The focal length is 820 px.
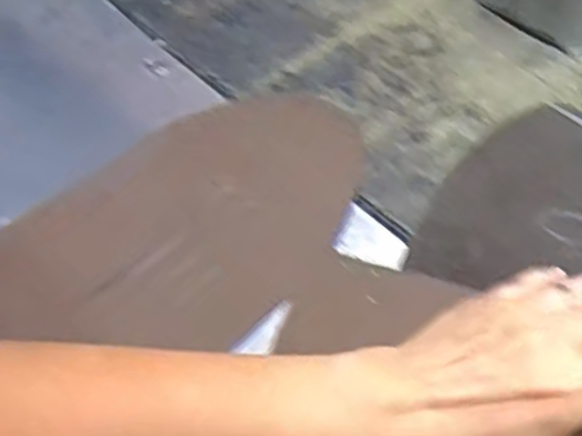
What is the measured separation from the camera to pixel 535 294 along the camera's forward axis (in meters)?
0.33

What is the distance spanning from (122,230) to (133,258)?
0.02m

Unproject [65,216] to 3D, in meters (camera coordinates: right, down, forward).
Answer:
(-0.140, 0.000, 0.524)

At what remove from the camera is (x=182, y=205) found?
530 millimetres

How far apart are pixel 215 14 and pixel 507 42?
23.5cm

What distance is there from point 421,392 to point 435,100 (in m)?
0.37

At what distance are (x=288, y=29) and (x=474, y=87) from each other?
0.16m

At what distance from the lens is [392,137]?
1.948 ft

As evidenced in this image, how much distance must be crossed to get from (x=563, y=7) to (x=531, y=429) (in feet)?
1.45

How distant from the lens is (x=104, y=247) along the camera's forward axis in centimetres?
50.9

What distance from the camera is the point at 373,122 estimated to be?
0.61 meters

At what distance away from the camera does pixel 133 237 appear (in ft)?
1.70

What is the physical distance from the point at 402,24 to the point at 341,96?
111 millimetres

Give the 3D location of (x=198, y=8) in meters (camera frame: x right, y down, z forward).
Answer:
(-0.075, -0.172, 0.696)

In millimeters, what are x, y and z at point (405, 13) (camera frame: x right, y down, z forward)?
(98, -172, 697)

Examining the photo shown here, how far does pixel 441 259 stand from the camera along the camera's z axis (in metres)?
0.38

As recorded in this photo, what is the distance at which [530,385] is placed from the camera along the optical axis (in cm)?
28.8

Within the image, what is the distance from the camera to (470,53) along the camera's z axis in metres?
0.66
